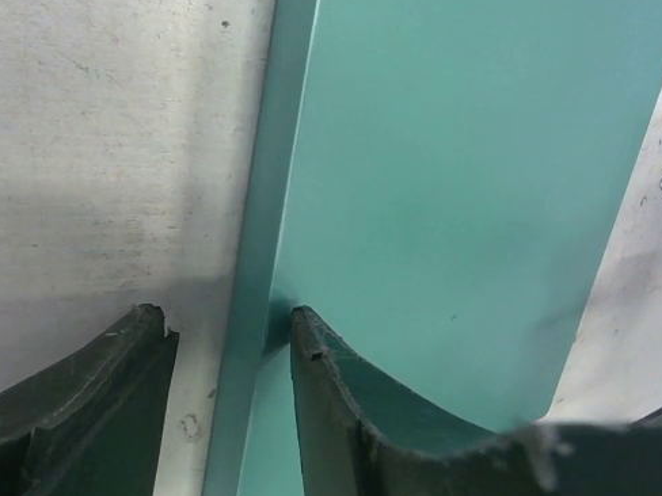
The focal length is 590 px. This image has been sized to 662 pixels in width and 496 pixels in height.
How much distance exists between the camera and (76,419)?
73mm

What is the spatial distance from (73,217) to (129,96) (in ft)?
0.096

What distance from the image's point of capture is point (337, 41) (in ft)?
0.476

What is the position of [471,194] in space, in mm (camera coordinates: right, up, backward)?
(47, 18, -209)

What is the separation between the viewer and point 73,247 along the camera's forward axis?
12.5 cm

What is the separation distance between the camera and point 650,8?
25.6 centimetres

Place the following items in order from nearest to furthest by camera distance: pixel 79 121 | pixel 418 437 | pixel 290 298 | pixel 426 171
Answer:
pixel 418 437, pixel 79 121, pixel 290 298, pixel 426 171

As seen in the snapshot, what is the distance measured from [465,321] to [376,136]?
0.100 meters

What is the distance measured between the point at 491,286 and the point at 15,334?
0.178m

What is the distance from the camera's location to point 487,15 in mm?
183

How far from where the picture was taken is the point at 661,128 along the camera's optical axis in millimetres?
319

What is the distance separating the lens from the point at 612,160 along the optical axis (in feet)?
0.917

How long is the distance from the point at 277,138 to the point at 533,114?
0.373 ft

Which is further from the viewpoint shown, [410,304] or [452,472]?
[410,304]

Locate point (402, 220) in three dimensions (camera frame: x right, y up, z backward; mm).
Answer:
(21, 9, -187)

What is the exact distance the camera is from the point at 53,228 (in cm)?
12.1

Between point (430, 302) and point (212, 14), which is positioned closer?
point (212, 14)

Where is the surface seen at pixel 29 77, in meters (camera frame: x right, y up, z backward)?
(-0.059, 0.033, -0.107)

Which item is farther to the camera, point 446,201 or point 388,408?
point 446,201

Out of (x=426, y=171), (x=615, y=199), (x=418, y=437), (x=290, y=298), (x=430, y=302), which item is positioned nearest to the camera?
(x=418, y=437)

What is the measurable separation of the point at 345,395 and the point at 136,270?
0.072 m

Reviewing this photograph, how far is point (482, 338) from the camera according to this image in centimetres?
25.2

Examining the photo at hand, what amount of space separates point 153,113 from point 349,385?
76 mm
